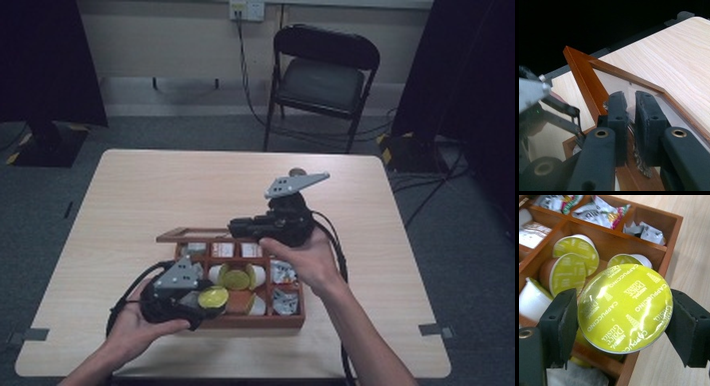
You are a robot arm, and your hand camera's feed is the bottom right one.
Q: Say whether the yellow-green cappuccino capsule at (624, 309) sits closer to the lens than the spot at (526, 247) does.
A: Yes
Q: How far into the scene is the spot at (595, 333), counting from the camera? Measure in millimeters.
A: 81 millimeters
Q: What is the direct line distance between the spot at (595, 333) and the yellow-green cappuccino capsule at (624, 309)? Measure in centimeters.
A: 1.8 centimeters
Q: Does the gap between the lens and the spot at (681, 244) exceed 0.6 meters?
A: No
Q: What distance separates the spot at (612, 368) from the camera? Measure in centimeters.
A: 12.0 centimeters
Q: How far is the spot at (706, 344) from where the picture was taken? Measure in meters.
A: 0.068 meters
